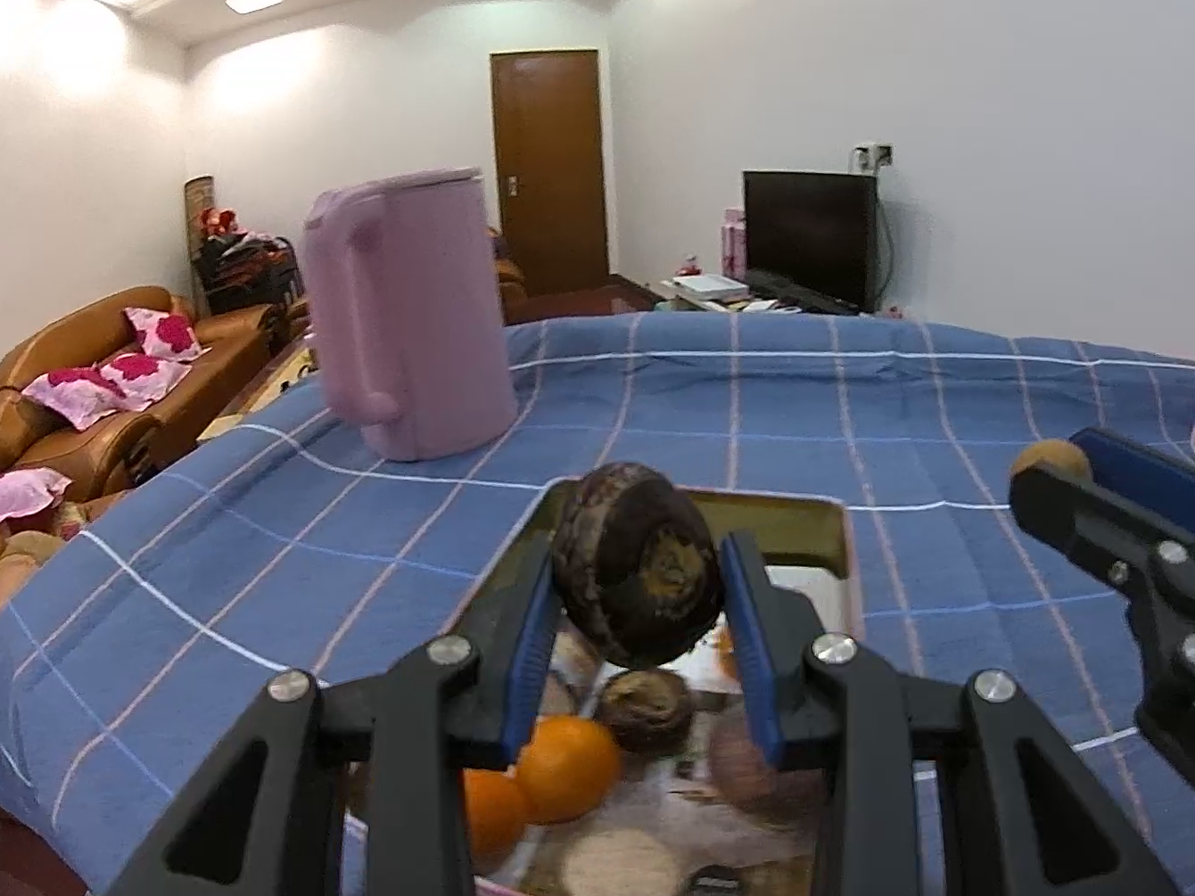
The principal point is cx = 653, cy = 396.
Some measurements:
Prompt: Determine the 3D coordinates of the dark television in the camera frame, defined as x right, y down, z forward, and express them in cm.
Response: (58.6, -65.2, 178.4)

